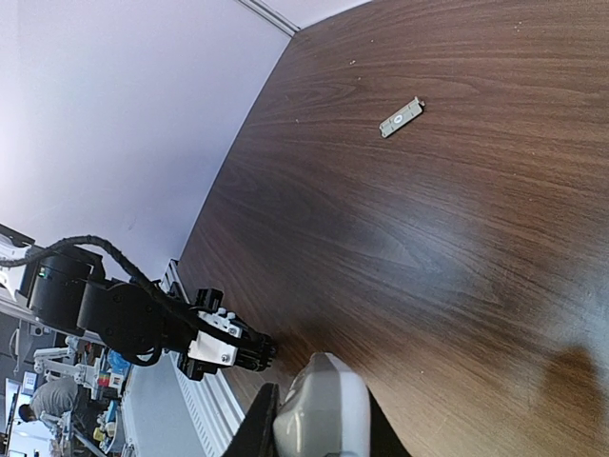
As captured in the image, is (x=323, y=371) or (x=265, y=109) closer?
(x=323, y=371)

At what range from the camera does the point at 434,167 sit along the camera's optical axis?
0.958ft

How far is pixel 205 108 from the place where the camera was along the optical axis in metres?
0.765

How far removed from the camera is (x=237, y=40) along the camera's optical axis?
75.9 cm

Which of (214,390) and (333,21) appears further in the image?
(333,21)

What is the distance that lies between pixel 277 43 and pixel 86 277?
0.809 metres

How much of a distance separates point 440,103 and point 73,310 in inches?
16.66

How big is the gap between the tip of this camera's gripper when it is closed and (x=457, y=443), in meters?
0.173

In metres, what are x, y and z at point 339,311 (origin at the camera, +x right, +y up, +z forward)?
(0.031, -0.087, 0.321)

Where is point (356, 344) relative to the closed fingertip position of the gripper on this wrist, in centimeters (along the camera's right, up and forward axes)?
(4.3, -5.6, 19.7)

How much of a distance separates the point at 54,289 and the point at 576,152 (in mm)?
456

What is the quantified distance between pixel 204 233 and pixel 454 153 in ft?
1.861

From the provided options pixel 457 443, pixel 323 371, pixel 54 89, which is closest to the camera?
pixel 323 371

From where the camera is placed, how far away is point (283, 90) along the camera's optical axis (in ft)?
2.149

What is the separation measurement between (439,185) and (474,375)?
0.169m

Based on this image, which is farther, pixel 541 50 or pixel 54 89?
pixel 54 89

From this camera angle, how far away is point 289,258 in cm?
41.8

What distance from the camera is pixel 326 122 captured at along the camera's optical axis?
0.469 metres

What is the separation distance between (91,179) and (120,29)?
379mm

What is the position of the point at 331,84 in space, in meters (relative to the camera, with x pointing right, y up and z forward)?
(0.037, 0.237, 0.503)

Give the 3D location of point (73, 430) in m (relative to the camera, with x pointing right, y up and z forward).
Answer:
(-2.448, -2.121, 2.260)

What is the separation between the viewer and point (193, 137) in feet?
2.523

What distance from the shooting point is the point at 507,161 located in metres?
0.232

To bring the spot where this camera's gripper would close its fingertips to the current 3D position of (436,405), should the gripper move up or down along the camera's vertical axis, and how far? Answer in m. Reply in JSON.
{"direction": "down", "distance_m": 0.082}

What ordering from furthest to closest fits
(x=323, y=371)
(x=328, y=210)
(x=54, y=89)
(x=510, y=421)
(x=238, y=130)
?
(x=238, y=130)
(x=54, y=89)
(x=328, y=210)
(x=510, y=421)
(x=323, y=371)

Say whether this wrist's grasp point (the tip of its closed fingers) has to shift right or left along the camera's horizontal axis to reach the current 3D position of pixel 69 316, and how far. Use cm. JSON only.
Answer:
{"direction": "left", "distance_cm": 22.5}

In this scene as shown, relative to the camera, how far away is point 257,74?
2.666ft
